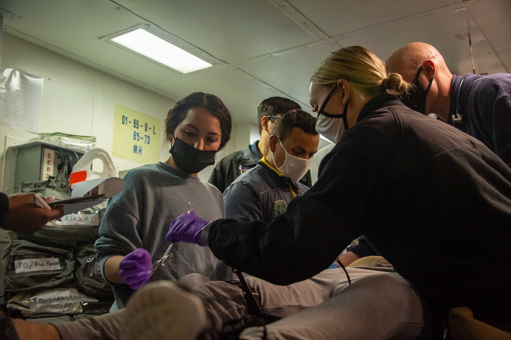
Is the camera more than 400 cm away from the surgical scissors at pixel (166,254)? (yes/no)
no
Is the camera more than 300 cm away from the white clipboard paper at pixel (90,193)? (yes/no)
no
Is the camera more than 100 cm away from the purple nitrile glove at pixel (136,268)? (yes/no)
yes
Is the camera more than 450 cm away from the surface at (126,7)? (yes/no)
no
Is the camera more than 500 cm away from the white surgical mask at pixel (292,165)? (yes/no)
no
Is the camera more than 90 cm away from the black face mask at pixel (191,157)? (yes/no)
yes
